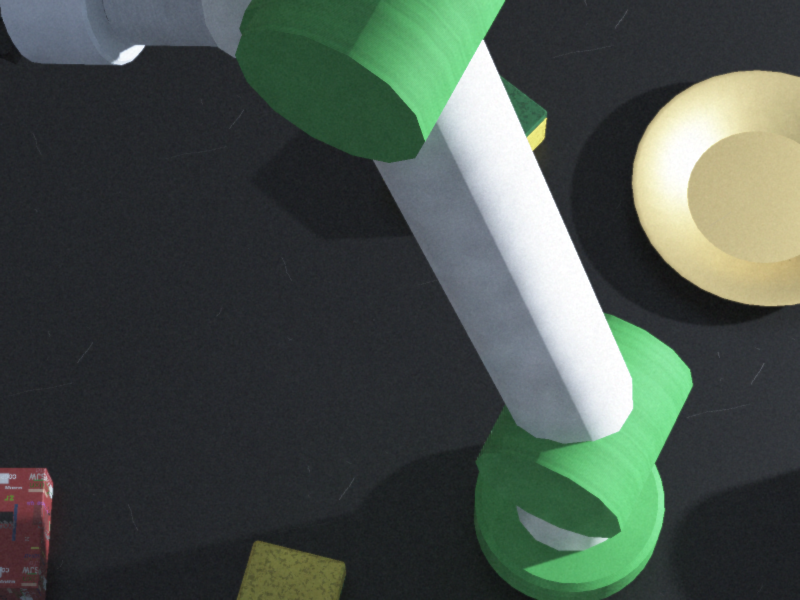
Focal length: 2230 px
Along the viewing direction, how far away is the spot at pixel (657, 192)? ~1.40 m
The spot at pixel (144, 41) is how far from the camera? ~1.04 m
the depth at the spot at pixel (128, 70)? ~1.45 m
